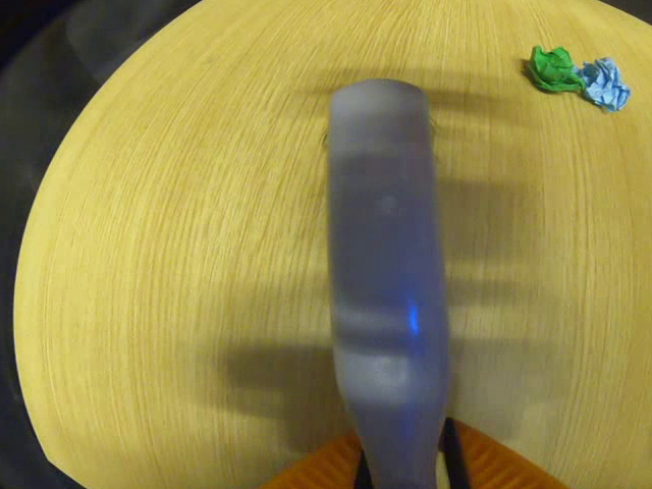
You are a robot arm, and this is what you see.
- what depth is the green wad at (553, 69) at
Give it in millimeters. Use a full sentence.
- The green wad at (553, 69) sits 133 millimeters from the camera.
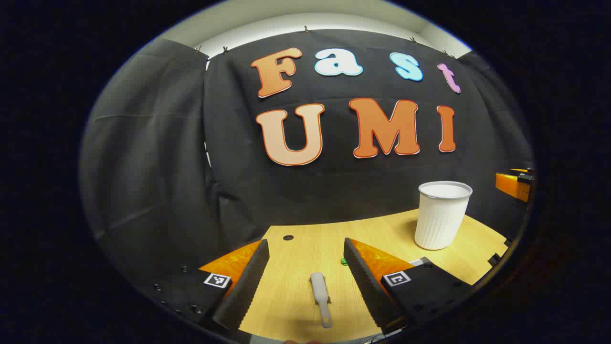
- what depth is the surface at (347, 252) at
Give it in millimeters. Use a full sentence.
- The surface at (347, 252) sits 132 millimeters from the camera.
